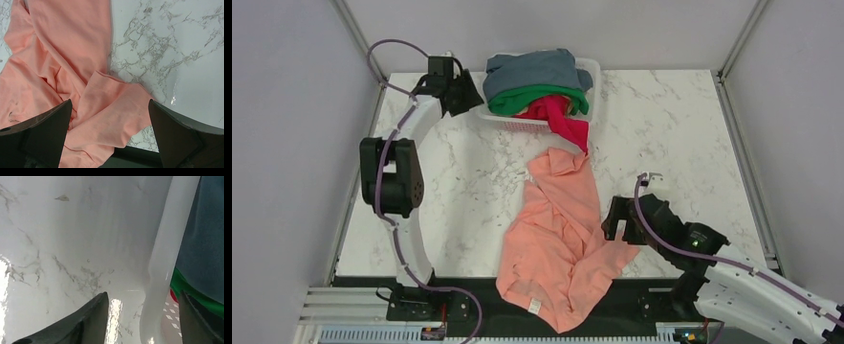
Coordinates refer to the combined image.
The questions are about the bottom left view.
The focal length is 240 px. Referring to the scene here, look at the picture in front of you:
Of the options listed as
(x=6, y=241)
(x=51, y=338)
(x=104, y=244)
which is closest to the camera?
(x=51, y=338)

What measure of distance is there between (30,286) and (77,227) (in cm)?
6.9

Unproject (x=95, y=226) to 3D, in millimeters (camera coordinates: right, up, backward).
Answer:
(-15, 32, -233)

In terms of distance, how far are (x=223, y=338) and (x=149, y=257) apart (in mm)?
182

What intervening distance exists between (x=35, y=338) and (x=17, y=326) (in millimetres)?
161

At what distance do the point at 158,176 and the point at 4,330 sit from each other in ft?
0.690

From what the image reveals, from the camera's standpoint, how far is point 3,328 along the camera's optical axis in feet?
0.731

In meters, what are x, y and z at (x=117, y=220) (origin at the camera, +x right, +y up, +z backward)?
(0.006, 0.039, -0.237)

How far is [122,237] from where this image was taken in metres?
0.241

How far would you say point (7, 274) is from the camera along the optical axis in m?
0.219

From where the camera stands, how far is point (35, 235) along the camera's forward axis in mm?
221

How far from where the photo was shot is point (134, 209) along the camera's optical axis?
24.0cm

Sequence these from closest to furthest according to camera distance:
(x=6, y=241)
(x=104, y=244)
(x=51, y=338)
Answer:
1. (x=51, y=338)
2. (x=6, y=241)
3. (x=104, y=244)

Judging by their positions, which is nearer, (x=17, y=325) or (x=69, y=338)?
(x=69, y=338)

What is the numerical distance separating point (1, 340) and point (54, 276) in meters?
0.073

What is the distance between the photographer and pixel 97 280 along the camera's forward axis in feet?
0.785

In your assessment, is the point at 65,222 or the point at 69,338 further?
the point at 65,222

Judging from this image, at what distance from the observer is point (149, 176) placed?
240mm

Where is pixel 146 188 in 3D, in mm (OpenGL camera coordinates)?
(35, 73, -241)

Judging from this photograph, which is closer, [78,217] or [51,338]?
[51,338]

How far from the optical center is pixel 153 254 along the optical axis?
235 mm

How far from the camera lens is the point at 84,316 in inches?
4.08

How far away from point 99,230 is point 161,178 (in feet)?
0.284
